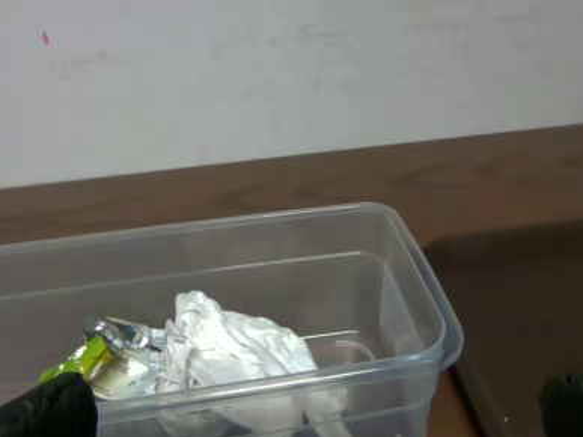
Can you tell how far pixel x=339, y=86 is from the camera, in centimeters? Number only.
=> 58.5
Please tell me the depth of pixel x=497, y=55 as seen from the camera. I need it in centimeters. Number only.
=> 57.9
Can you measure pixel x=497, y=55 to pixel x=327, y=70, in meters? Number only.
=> 0.208
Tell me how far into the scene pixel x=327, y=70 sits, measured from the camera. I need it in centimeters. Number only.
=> 57.4
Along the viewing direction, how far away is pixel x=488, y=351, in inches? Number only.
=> 12.3
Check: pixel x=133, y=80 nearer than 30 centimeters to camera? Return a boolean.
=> False
